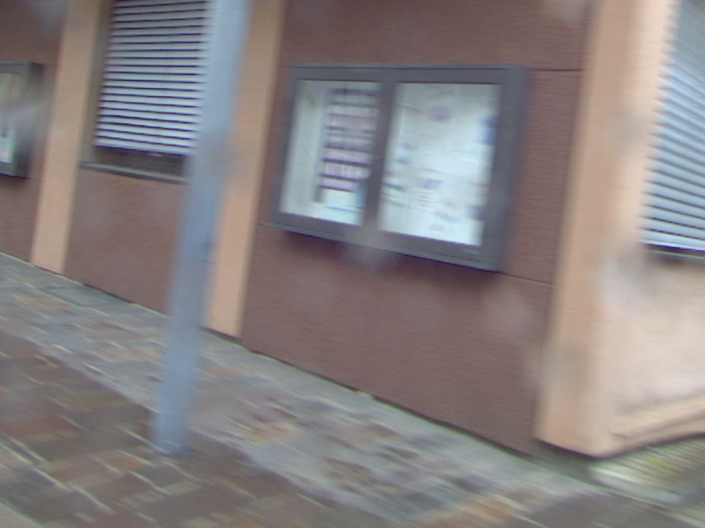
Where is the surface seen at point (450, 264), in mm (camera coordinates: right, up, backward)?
(606, 0, -4950)

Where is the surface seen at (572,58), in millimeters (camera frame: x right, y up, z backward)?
(1299, 1164, -4646)

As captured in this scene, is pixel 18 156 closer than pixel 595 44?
No

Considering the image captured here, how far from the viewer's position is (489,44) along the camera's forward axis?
5.06 m

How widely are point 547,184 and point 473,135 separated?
26.4 inches

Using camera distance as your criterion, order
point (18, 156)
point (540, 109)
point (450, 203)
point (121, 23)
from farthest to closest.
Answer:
point (18, 156), point (121, 23), point (450, 203), point (540, 109)

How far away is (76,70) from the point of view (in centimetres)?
850

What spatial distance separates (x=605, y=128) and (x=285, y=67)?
2.79m

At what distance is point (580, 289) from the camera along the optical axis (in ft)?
14.9

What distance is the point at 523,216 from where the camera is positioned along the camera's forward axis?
485cm

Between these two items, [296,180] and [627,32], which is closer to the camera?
[627,32]

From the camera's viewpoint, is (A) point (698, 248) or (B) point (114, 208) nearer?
(A) point (698, 248)

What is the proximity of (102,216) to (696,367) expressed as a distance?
5516 mm

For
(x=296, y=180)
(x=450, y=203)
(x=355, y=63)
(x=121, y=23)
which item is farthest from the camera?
(x=121, y=23)

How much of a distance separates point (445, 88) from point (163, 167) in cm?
344

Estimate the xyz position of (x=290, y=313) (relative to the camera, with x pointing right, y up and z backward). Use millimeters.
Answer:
(-451, -345, -6170)

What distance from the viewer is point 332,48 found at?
19.7ft

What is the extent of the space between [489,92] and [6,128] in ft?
22.1

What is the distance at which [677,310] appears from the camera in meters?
5.24

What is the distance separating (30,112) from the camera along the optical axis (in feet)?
29.3

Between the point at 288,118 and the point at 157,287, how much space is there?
2.18 meters

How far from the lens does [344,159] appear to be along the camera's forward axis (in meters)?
5.93

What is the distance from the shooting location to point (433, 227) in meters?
5.39
